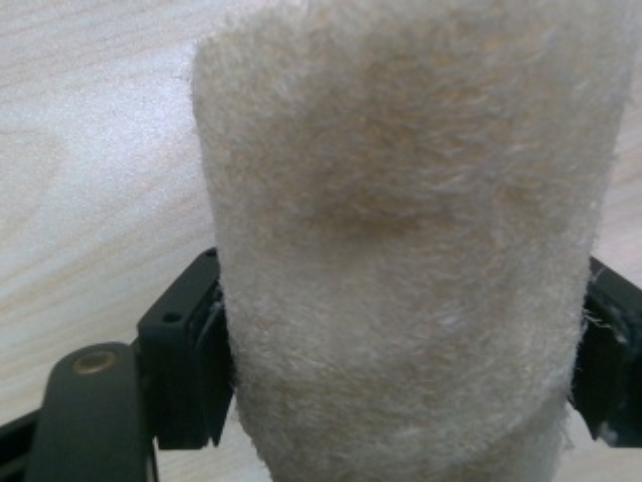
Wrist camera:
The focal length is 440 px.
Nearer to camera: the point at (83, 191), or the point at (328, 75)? the point at (328, 75)
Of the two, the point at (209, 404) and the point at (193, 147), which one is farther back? the point at (193, 147)
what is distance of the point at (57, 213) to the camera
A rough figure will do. roughly 4 in
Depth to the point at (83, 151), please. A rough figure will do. roughly 4 in
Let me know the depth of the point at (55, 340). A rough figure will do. roughly 5 in
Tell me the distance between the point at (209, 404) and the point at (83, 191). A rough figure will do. roughly 3 in
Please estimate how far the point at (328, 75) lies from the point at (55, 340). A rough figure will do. roughly 5 in
